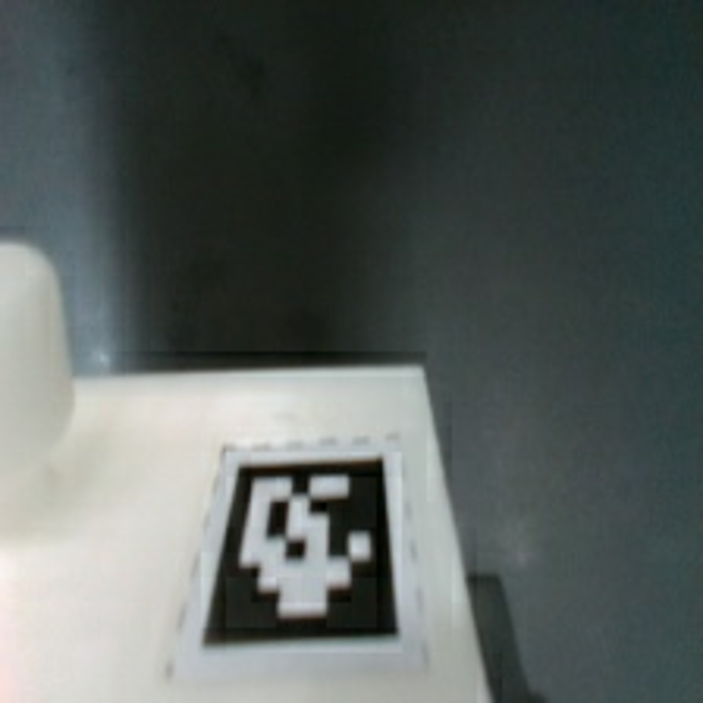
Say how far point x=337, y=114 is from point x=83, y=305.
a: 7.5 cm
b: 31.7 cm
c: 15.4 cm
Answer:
a
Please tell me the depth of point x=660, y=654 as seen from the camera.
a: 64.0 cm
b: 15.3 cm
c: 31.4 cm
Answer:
b
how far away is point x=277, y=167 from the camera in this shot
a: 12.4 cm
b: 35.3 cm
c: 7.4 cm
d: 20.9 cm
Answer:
a
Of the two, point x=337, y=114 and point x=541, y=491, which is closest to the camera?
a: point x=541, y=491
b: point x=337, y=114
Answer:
b
